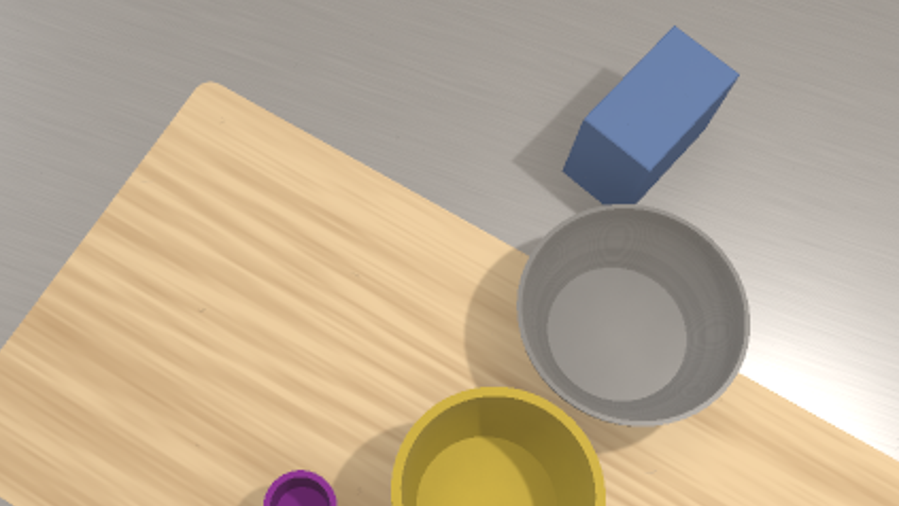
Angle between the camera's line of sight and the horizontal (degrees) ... 68 degrees
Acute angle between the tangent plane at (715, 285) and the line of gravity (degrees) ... 25 degrees
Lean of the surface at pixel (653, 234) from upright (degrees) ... 26 degrees
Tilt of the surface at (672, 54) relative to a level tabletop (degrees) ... 0 degrees
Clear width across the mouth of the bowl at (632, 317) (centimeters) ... 11.6 cm
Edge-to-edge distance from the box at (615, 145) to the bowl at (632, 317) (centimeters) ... 1.1 cm
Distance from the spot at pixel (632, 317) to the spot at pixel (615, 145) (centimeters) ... 9.7 cm
